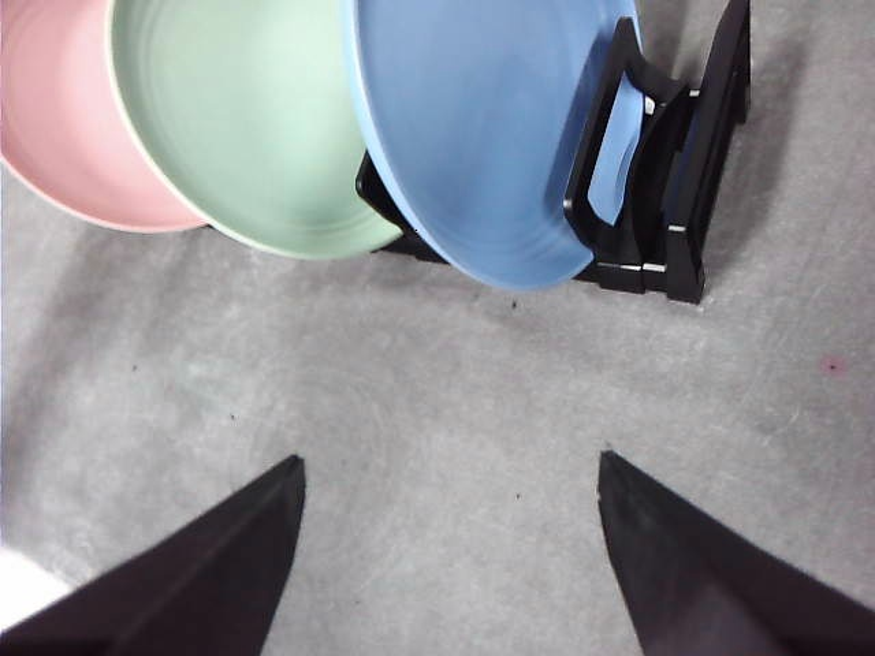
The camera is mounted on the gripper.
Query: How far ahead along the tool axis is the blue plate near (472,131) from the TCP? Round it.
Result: 19 cm from the fingertips.
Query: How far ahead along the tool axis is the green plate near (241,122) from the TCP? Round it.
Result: 26 cm from the fingertips.
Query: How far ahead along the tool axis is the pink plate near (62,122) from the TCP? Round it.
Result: 33 cm from the fingertips.
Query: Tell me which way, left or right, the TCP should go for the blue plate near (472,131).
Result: Confirmed: right.
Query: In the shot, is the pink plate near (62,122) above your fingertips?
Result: Yes.
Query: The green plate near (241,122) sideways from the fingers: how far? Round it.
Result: Maybe 12 cm left.
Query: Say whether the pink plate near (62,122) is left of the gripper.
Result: Yes
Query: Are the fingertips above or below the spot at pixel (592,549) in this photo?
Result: In the photo, the fingertips are above the spot at pixel (592,549).
